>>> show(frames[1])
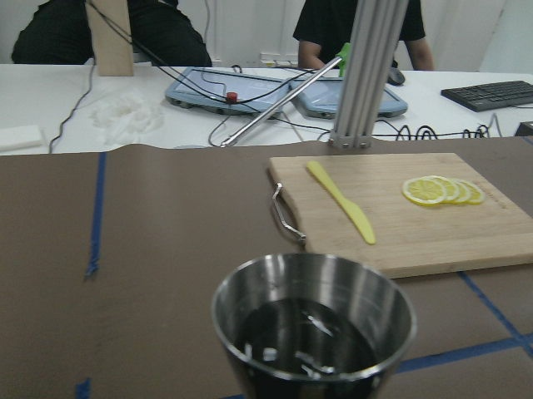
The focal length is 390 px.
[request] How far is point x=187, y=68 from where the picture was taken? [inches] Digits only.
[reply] 43.3
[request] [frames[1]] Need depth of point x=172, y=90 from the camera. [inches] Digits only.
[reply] 38.1
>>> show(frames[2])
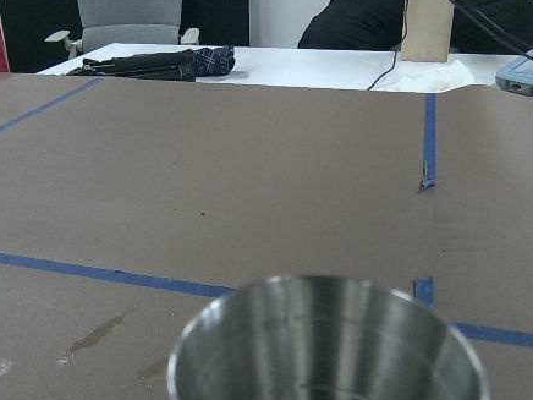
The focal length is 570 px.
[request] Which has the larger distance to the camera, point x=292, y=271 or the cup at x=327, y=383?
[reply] point x=292, y=271
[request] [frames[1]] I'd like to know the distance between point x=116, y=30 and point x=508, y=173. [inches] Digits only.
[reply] 37.6
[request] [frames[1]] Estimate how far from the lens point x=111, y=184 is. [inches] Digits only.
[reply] 20.2
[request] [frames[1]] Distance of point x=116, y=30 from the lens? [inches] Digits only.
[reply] 39.3
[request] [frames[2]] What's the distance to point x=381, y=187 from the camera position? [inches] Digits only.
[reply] 16.4
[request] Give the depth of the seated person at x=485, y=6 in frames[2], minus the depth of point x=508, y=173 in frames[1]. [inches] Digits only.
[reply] 28.6
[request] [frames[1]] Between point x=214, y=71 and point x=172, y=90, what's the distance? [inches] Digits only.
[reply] 7.3
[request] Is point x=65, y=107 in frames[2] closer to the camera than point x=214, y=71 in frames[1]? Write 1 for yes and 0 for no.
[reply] 1
